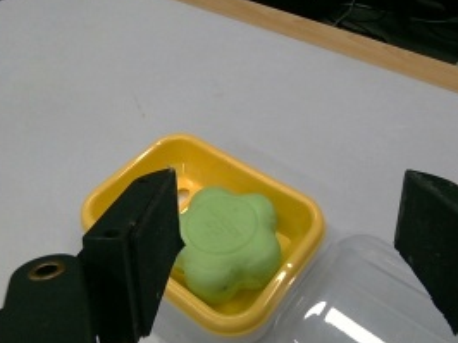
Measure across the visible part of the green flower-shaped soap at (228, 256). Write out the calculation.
Actual size ≈ 5.8 cm
Endpoints: (228, 192), (228, 299)
Size in pixels = 299 - 192 = 107 px
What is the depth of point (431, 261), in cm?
8.6
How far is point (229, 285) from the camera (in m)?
0.187
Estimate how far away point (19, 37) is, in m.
0.422
